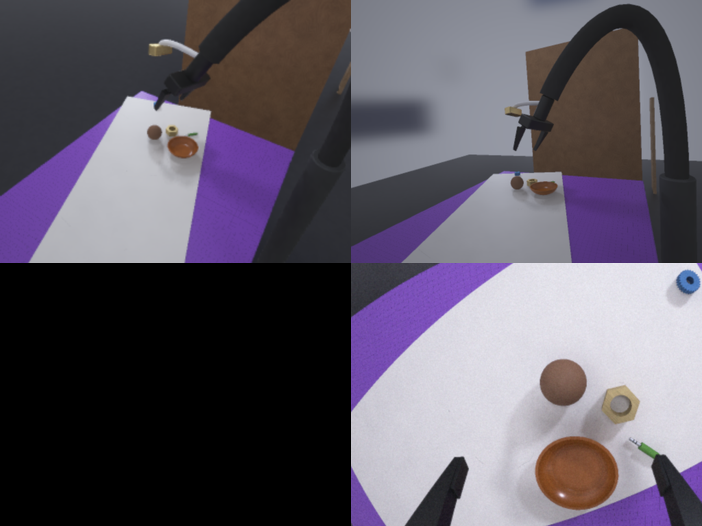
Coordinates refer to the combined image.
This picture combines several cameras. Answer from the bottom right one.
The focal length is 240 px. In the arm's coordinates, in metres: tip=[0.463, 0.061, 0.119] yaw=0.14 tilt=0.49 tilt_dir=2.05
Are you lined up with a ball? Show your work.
Ball: at (563, 382)
Where the gripper would land: (581, 411)
Error right in the picture: about -0.012 m
Error up in the picture: about 0.034 m
Picture right, in the arm's axes = (cos(yaw), sin(yaw)) = (cos(0.14), sin(0.14)) = (0.990, 0.140)
Picture up, in the arm's axes = (-sin(yaw), cos(yaw)) = (-0.140, 0.990)
Move = error right * picture right + error up * picture up = -0.012 * (0.990, 0.140) + 0.034 * (-0.140, 0.990) = (-0.017, 0.032) m
Target = tip + move = (0.463, 0.061) + (-0.017, 0.032) = (0.446, 0.093) m
Distance to move = sqrt((-0.017)^2 + 0.032^2) = 0.036 m
Lined up (within 0.02 m)? 0.036 >= 0.02, so no
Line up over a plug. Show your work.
Plug: at (644, 448)
Where the gripper would land: (581, 411)
Error right in the picture: about 0.066 m
Error up in the picture: about -0.035 m
Picture right, in the arm's axes = (cos(yaw), sin(yaw)) = (cos(0.14), sin(0.14)) = (0.990, 0.140)
Picture up, in the arm's axes = (-sin(yaw), cos(yaw)) = (-0.140, 0.990)
Move = error right * picture right + error up * picture up = 0.066 * (0.990, 0.140) + (-0.035) * (-0.140, 0.990) = (0.070, -0.025) m
Target = tip + move = (0.463, 0.061) + (0.070, -0.025) = (0.533, 0.036) m
Distance to move = sqrt(0.070^2 + (-0.025)^2) = 0.074 m
Lined up to begin with (within 0.02 m)? 0.074 >= 0.02, so no
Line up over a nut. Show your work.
Nut: at (622, 415)
Where the gripper would land: (581, 411)
Error right in the picture: about 0.040 m
Error up in the picture: about 0.000 m
Picture right, in the arm's axes = (cos(yaw), sin(yaw)) = (cos(0.14), sin(0.14)) = (0.990, 0.140)
Picture up, in the arm's axes = (-sin(yaw), cos(yaw)) = (-0.140, 0.990)
Move = error right * picture right + error up * picture up = 0.040 * (0.990, 0.140) + 0.000 * (-0.140, 0.990) = (0.040, 0.006) m
Target = tip + move = (0.463, 0.061) + (0.040, 0.006) = (0.503, 0.067) m
Distance to move = sqrt(0.040^2 + 0.006^2) = 0.040 m
Lined up to begin with (within 0.02 m)? 0.040 >= 0.02, so no
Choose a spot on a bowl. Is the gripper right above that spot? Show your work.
Bowl: at (576, 473)
Where the gripper would land: (581, 411)
Error right in the picture: about -0.003 m
Error up in the picture: about -0.067 m
Picture right, in the arm's axes = (cos(yaw), sin(yaw)) = (cos(0.14), sin(0.14)) = (0.990, 0.140)
Picture up, in the arm's axes = (-sin(yaw), cos(yaw)) = (-0.140, 0.990)
Move = error right * picture right + error up * picture up = -0.003 * (0.990, 0.140) + (-0.067) * (-0.140, 0.990) = (0.006, -0.067) m
Target = tip + move = (0.463, 0.061) + (0.006, -0.067) = (0.469, -0.006) m
Distance to move = sqrt(0.006^2 + (-0.067)^2) = 0.067 m
Lined up (within 0.02 m)? 0.067 >= 0.02, so no
